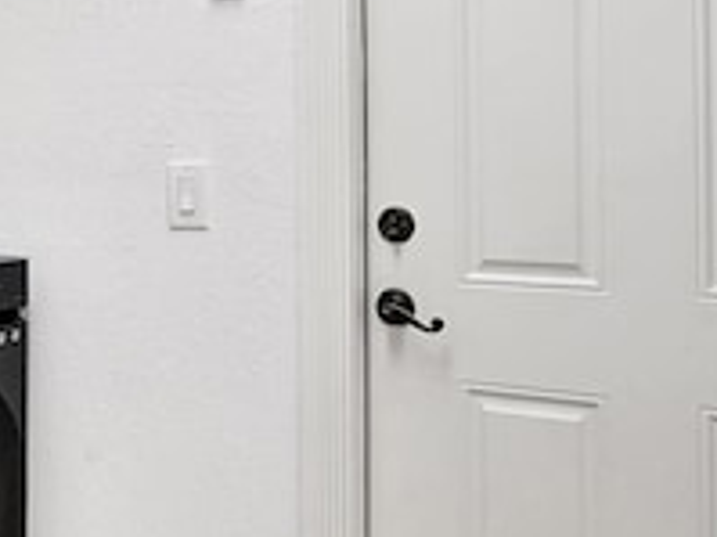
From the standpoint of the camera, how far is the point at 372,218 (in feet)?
6.49

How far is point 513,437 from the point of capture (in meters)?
1.95

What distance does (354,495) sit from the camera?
1.98 meters

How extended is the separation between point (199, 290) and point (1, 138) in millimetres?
522

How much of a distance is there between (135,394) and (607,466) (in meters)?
0.80

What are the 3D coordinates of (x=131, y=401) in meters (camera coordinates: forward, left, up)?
(2.08, 0.43, -0.26)

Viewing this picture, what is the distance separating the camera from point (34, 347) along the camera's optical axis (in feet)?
7.01

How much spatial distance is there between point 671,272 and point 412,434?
482 mm

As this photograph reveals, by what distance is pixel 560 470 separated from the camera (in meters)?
1.94

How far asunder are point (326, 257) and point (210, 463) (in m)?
0.45

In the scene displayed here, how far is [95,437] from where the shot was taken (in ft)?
6.93

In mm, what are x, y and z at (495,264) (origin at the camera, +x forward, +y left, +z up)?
(1936, -205, 9)

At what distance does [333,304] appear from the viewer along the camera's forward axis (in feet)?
6.32

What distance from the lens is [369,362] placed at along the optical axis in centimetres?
200

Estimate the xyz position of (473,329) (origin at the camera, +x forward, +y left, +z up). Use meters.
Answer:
(1.95, -0.17, -0.10)

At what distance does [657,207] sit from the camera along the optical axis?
186 centimetres

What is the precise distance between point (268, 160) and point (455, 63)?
35 centimetres

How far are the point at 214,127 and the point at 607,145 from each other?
634mm
